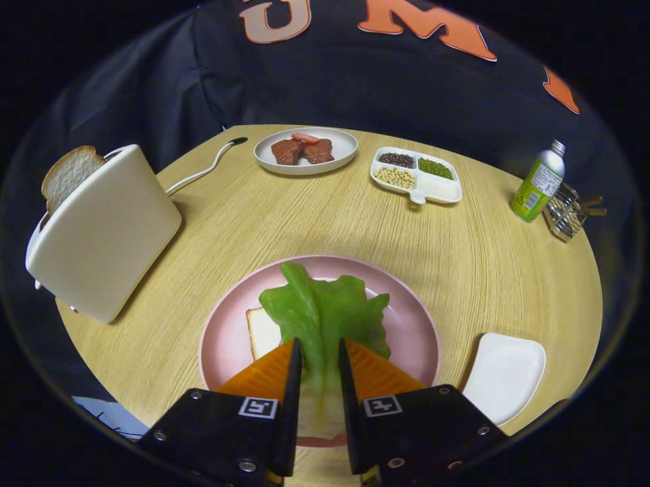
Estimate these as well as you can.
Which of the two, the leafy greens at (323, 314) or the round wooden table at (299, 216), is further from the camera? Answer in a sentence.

Checking the leafy greens at (323, 314) against the round wooden table at (299, 216), the farther from the camera turns out to be the round wooden table.

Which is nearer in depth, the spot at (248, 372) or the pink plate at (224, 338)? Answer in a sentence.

The spot at (248, 372) and the pink plate at (224, 338) differ in depth, and the closer of them is the spot at (248, 372).

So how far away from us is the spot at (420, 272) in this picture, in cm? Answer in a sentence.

The distance between the camera and the spot at (420, 272) comes out to 23.7 cm.

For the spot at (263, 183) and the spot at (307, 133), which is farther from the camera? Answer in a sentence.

Between the spot at (263, 183) and the spot at (307, 133), the greater distance from the camera belongs to the spot at (307, 133).

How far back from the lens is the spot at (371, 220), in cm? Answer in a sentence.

The estimated depth of the spot at (371, 220) from the camera is 29.5 cm.

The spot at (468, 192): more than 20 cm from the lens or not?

yes

